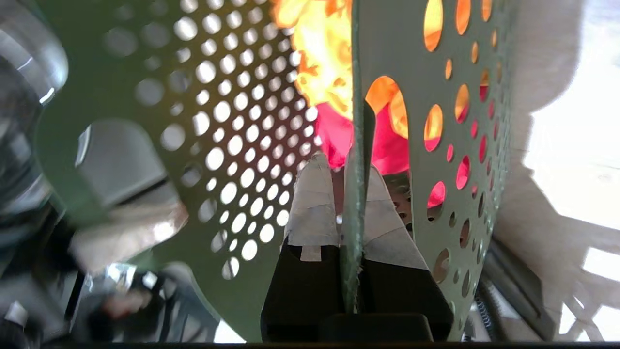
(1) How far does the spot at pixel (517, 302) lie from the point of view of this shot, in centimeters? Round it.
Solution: 43 centimeters
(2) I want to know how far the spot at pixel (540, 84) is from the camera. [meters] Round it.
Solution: 0.47 meters
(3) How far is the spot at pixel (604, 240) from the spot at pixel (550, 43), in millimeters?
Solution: 356 millimeters
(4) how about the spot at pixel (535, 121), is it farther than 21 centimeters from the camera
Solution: yes
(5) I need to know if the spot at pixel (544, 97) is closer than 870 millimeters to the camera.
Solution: yes
